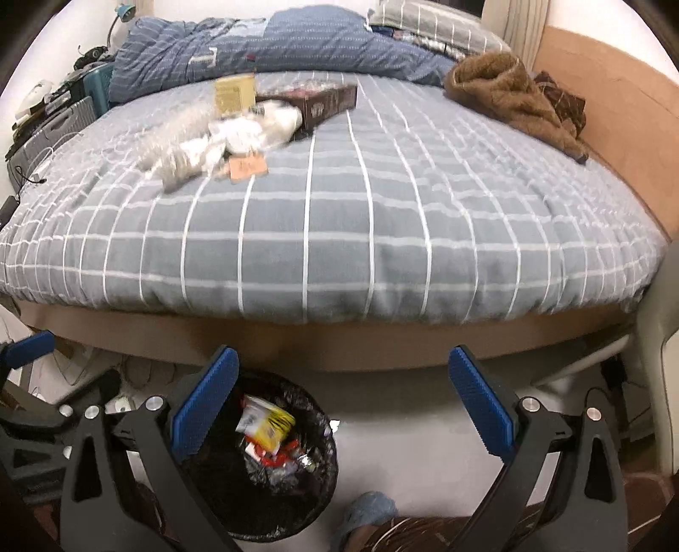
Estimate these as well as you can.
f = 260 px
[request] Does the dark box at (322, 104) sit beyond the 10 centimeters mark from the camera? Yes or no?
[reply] yes
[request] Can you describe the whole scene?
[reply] A large bed with a grey checked sheet fills most of the view, with a blue duvet, a pillow and a brown fuzzy blanket on it, along with a small pile of boxes and plastic wrapping. On the pale floor in front is a round container lined with a black bag and holding some rubbish. Dark gripper fingers with blue pads reach in from the bottom of the view.
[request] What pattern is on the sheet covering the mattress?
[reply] White grid lines on grey
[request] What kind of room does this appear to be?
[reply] It appears to be a bedroom.
